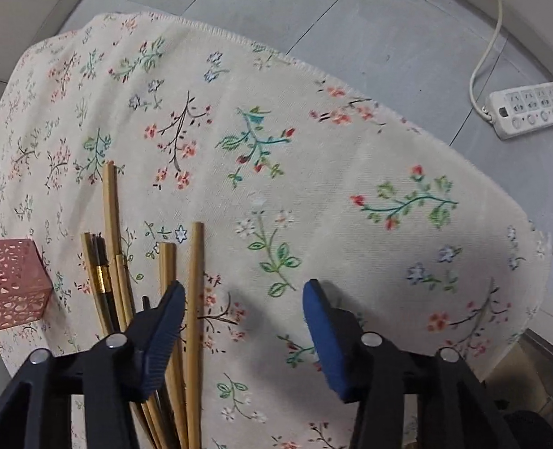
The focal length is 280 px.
Q1. From the viewpoint of this shot, is the surface at 49,342 under 20 in away?
[A] No
[B] Yes
A1. [B] Yes

Q2. How far are the surface at 254,446 and the surface at 292,146 from each other?
[A] 7.5 in
[B] 13.0 in
A2. [A] 7.5 in

Q3. What's the z-distance of the surface at 292,146 from the camera?
[A] 0.8 in
[B] 2.8 in
[C] 5.3 in
[D] 1.5 in
A3. [C] 5.3 in

Q4. Estimate, in the real 3D scene, the distance from the surface at 322,407 to the surface at 307,14.
[A] 9.8 in
[B] 21.6 in
[C] 2.0 in
[D] 4.5 in
A4. [B] 21.6 in

Q5. Of the surface at 307,14 and the surface at 254,446, which one is farther from the camera?
[A] the surface at 254,446
[B] the surface at 307,14
A5. [B] the surface at 307,14

Q6. Is it the case that the surface at 394,17 is closer to the camera than the surface at 315,367?
[A] No
[B] Yes
A6. [A] No

Q7. the depth at the surface at 322,407?
[A] 2.8 in
[B] 9.6 in
[C] 5.2 in
A7. [C] 5.2 in

